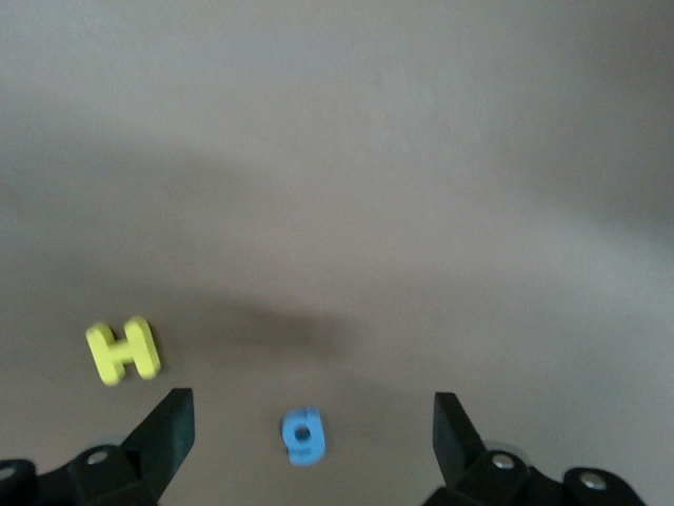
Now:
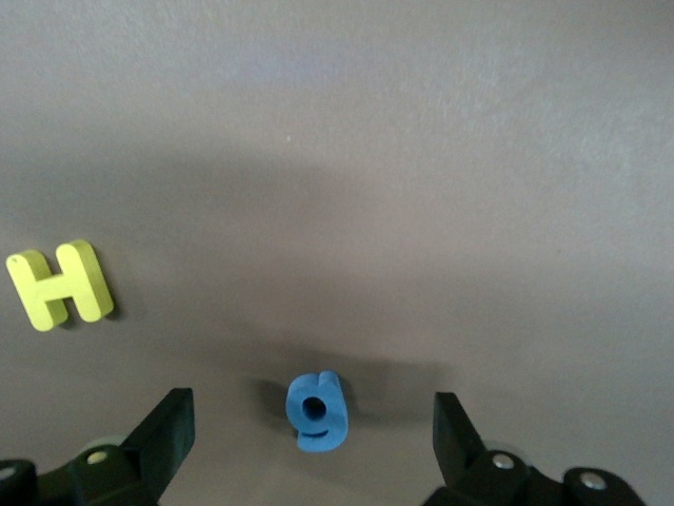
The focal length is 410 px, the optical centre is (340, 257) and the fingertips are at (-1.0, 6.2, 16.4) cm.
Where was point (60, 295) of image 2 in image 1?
[125, 359]
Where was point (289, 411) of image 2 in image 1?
[284, 436]
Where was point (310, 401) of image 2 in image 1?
[299, 428]
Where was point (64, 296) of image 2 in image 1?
[128, 360]
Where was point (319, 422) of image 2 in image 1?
[305, 443]
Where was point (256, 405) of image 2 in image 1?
[261, 432]
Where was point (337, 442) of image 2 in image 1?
[317, 457]
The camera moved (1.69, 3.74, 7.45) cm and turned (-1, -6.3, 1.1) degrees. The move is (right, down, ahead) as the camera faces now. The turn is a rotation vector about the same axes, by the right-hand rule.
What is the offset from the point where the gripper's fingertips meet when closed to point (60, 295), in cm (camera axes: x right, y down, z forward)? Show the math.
Same point in image 1: (125, 359)
Lens distortion: small
Corrected for the turn = (125, 359) rotated by (1, 6.3, -1.1) degrees = (182, 350)
Shift in x = 182 - 60 = 122 px
Pixels from centre = 182 - 340 = -158 px
Depth = (focal length · move right - pixels from centre · move ahead) / shift = (410 · 1.69 - (-158) · 7.45) / 122 = (692.9 - (-1177.1)) / 122 = 1870 / 122 = 15.3 cm
Right of the camera ≈ -10.6 cm
Down from the camera ≈ 1.4 cm
From the fingertips = (right, down, depth) - fingertips = (-10.6, 1.4, 15.3) - (-1.0, 6.2, 16.4) = (-9.6, -4.8, -1.1) cm
If I closed now, would that point be between the fingertips? no
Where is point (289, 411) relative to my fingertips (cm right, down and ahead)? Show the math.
Same point in image 1: (284, 436)
Lens distortion: small
Corrected for the turn = (284, 436) rotated by (1, 6.3, -1.1) degrees = (333, 427)
Shift in x = 333 - 289 = 44 px
Pixels from centre = 333 - 340 = -7 px
Depth = (focal length · move right - pixels from centre · move ahead) / shift = (410 · 1.69 - (-7) · 7.45) / 44 = (692.9 - (-52.15)) / 44 = 745.05 / 44 = 16.9 cm
Right of the camera = (x - centre x) · depth / focal length = (289 - 340) · 16.9 / 410 = -2.1 cm
Down from the camera = (y - centre y) · depth / focal length = (411 - 257) · 16.9 / 410 = 6.3 cm
From the fingertips = (right, down, depth) - fingertips = (-2.1, 6.3, 16.9) - (-1.0, 6.2, 16.4) = (-1.1, 0.1, 0.5) cm
If I closed now, would that point be between the fingertips? yes
